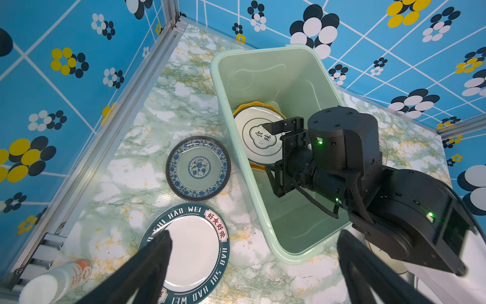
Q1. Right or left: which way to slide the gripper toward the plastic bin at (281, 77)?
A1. right

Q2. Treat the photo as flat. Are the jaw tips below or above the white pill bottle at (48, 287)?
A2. above

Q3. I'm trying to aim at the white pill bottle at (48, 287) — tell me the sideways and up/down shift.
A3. 28.9 centimeters to the left, 19.4 centimeters down

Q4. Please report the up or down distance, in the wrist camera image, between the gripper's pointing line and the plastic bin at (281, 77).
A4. 2.9 centimeters up

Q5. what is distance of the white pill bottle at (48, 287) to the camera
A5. 24.3 centimeters

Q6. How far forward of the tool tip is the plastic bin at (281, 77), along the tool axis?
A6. 41.5 centimeters

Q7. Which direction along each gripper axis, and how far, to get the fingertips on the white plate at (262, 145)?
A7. 3.3 centimeters to the right, 13.5 centimeters down, 36.7 centimeters forward

